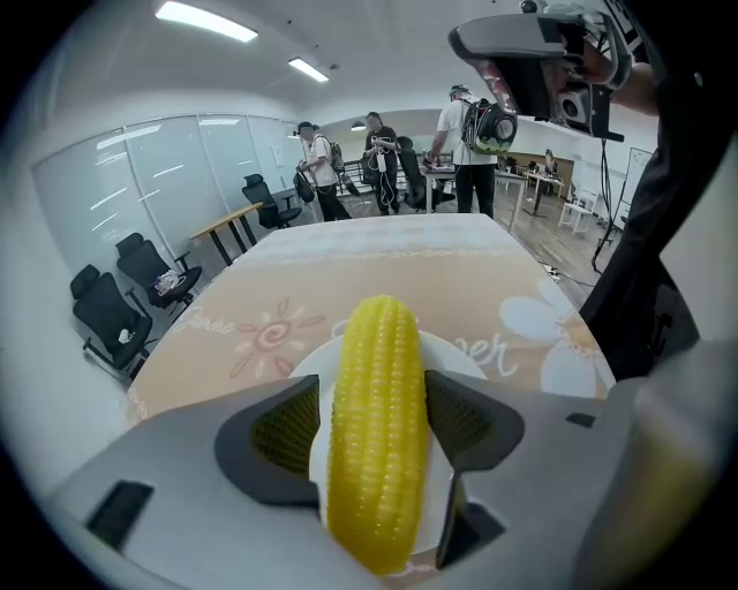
<question>Locate a small white plate with one point.</question>
<answer><458, 354></answer>
